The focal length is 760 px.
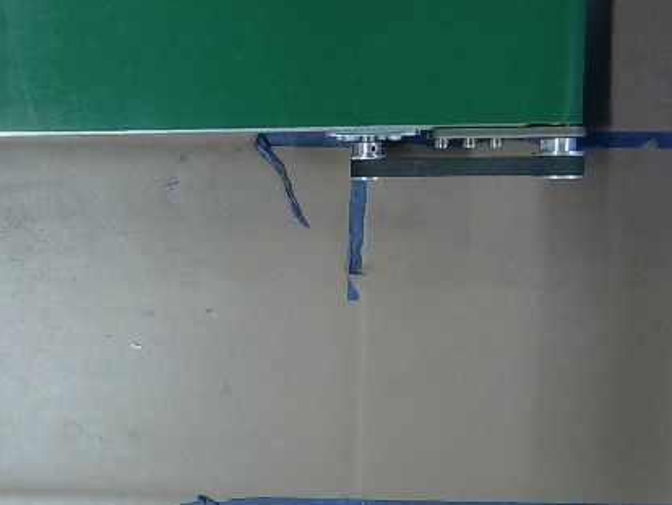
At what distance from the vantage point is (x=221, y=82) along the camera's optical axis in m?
0.394

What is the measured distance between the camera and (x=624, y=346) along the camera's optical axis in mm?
492

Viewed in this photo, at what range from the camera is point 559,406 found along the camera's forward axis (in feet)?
1.625

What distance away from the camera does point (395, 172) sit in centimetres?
42.3

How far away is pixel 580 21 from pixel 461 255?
0.154 metres

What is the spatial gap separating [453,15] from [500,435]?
0.872ft

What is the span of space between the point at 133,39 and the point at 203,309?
17.5 centimetres

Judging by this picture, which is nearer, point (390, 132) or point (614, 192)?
point (390, 132)

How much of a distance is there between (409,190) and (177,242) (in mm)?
150

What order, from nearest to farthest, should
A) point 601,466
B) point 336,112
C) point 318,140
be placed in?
1. point 336,112
2. point 318,140
3. point 601,466

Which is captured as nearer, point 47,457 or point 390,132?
point 390,132

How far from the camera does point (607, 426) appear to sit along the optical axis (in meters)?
0.498

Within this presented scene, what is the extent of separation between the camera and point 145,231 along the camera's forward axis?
474 millimetres

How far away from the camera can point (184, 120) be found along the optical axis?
1.294ft

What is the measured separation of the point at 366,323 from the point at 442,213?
0.085m

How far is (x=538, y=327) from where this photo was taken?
489 mm

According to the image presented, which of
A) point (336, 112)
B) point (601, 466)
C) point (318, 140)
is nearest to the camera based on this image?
point (336, 112)

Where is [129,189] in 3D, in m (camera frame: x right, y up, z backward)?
(-0.131, 0.040, -0.470)

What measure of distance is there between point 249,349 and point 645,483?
271 mm

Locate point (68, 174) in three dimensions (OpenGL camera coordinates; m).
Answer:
(-0.169, 0.049, -0.468)

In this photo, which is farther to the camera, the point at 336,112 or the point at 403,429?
the point at 403,429

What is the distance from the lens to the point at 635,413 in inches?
19.58

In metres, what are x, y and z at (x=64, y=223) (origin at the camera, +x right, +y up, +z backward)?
(-0.173, 0.019, -0.471)
